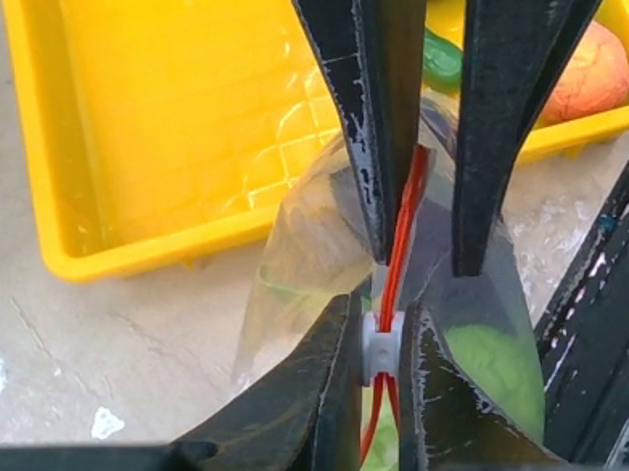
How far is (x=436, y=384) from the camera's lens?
0.096 m

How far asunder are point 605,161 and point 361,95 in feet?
1.208

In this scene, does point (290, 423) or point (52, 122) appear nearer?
point (290, 423)

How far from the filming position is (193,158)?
17.97 inches

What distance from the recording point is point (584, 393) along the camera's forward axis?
0.396m

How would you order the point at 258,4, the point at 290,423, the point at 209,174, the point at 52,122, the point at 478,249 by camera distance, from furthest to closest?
the point at 258,4 → the point at 209,174 → the point at 52,122 → the point at 478,249 → the point at 290,423

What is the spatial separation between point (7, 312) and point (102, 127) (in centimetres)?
12.5

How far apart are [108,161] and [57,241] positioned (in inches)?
3.68

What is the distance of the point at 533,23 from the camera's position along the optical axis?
103mm

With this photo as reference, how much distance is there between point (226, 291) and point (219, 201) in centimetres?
5.7

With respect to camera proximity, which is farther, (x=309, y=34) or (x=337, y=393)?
(x=309, y=34)

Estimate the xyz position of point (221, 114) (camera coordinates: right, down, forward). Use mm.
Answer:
(-59, -79, 465)

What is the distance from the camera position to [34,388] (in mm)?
424

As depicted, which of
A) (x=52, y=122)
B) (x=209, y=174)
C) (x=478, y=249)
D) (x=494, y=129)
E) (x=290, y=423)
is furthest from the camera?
(x=209, y=174)

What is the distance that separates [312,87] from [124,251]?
0.555 feet

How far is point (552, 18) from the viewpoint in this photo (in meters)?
0.101

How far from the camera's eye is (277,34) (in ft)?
1.576

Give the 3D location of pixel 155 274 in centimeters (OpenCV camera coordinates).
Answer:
(-9.4, 2.3, 43.9)

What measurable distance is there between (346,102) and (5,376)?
0.365m

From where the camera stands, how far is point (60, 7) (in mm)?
493

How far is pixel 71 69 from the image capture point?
47.8cm

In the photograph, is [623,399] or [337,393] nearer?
[337,393]

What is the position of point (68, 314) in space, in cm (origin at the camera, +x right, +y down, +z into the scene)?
(-14.2, 4.5, 43.5)
